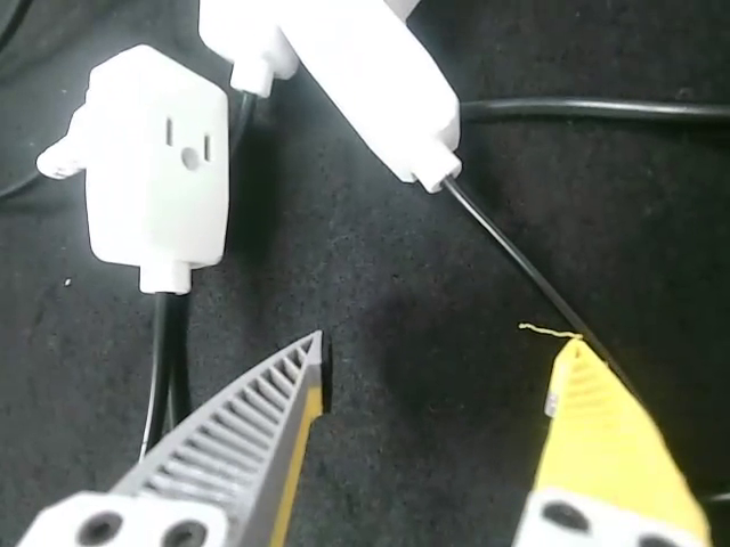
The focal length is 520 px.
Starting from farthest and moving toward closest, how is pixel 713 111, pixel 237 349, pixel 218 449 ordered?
pixel 237 349, pixel 713 111, pixel 218 449

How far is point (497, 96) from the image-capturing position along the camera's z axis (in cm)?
13.1

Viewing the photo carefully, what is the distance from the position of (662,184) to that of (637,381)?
0.149ft

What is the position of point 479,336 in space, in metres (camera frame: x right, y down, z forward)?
(0.032, 0.017, 0.129)

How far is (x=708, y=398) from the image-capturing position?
0.11 meters

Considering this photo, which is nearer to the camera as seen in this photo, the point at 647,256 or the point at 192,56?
the point at 647,256

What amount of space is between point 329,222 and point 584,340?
0.231 ft

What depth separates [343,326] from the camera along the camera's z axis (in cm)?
13.9

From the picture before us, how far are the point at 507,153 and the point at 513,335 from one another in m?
0.04

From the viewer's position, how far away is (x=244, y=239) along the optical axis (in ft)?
0.49

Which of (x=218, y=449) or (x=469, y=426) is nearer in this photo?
(x=218, y=449)

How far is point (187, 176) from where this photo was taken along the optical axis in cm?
12.5

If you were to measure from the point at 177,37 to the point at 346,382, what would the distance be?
116 millimetres

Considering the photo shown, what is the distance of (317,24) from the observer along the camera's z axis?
0.387 ft

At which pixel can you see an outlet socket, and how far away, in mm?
(161, 160), 120 mm

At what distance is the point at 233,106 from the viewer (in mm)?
151

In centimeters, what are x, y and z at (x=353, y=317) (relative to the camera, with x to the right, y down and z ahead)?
(0.0, 1.4, 13.9)

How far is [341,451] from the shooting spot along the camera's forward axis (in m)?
0.14
